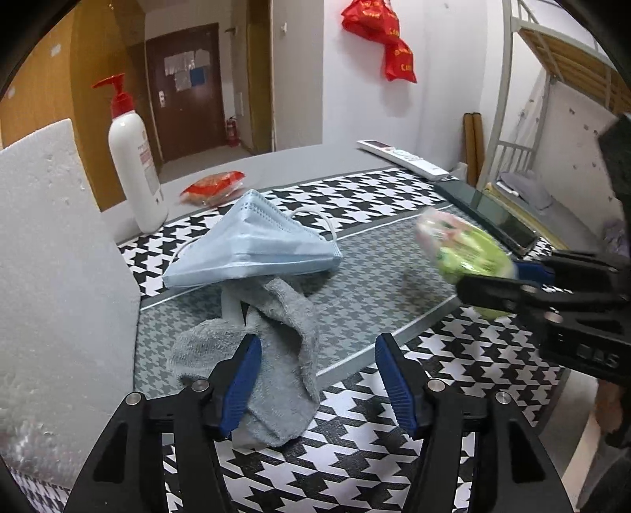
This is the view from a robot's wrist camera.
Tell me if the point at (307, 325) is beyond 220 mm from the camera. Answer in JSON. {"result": false}
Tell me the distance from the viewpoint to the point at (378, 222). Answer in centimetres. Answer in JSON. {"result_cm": 24.6}
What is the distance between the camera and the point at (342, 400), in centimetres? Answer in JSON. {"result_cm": 12.3}
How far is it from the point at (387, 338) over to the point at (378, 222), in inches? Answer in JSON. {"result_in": 6.5}
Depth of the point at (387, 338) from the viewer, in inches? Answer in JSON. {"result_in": 4.2}
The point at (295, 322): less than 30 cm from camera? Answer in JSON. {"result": true}
